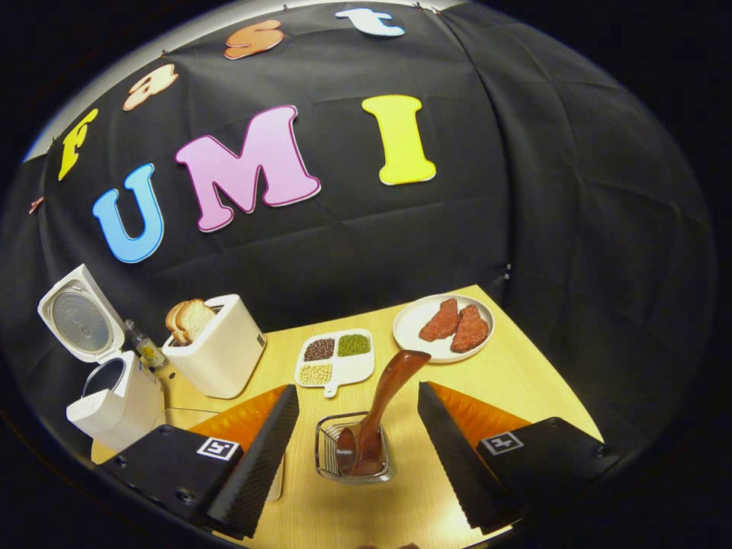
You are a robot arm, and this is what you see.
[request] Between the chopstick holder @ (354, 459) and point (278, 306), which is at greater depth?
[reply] point (278, 306)
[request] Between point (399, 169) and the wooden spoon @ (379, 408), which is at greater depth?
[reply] point (399, 169)
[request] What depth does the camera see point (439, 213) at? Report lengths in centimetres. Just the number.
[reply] 67.6
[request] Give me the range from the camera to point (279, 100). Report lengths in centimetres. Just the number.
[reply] 46.5
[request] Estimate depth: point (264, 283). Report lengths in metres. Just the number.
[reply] 0.659
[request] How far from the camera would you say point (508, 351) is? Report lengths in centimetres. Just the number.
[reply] 36.3
